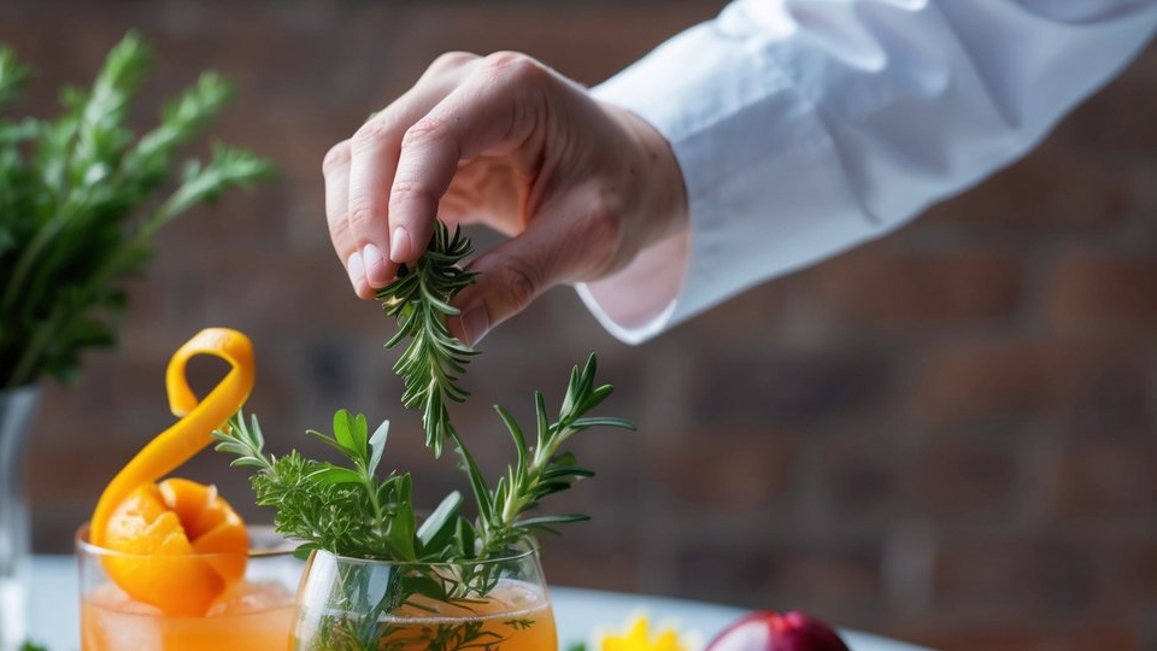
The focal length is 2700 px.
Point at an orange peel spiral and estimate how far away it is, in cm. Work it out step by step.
Position in the image: (180, 512)
Edges: (156, 605), (217, 328)
Size in the image = √((217 − 156)² + (605 − 328)²) = 284 px
True size ≈ 11.4 cm
Depth = focal length × true size / size in the image = 2700 × 11.4 / 284 = 108.4 cm
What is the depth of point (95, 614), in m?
1.10
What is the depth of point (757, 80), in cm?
131.2
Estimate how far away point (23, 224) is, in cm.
133.5
